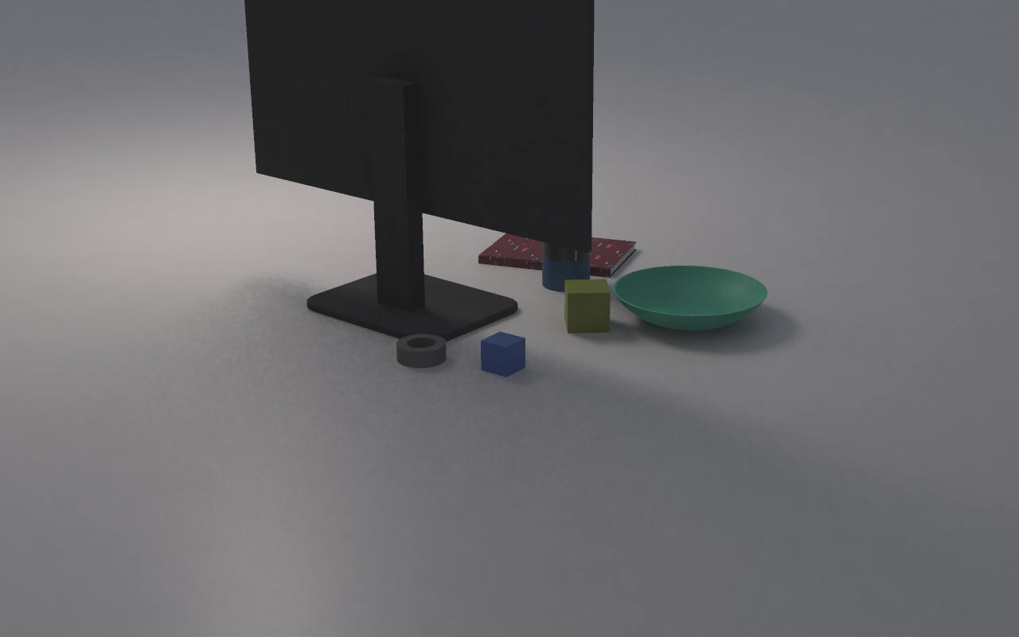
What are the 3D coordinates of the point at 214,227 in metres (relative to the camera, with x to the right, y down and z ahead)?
(-0.422, -0.131, 2.136)

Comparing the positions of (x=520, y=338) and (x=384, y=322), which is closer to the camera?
(x=520, y=338)

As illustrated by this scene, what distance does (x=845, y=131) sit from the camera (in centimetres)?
265.7

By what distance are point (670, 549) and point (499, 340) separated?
425 millimetres

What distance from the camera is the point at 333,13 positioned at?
175.3 cm

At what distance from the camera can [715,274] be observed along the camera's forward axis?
1827 mm

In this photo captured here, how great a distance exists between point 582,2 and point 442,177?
0.294 m

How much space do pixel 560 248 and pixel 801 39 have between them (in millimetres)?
1913

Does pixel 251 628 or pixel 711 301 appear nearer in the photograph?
pixel 251 628

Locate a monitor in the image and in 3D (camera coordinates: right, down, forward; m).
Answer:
(429,134), at (-0.091, -0.210, 1.703)

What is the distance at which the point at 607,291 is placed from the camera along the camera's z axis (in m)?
1.714

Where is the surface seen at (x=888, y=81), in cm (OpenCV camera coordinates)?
(78.0, -48.8, 307.2)

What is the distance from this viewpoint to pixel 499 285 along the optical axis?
6.187ft

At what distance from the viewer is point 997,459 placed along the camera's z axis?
1.402 m

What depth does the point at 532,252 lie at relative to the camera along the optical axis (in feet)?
6.484

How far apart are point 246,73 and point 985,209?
1.668m

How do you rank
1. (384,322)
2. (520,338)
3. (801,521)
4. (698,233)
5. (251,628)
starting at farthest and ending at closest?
(698,233) > (384,322) > (520,338) > (801,521) > (251,628)

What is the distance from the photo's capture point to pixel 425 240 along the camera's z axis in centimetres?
207.0
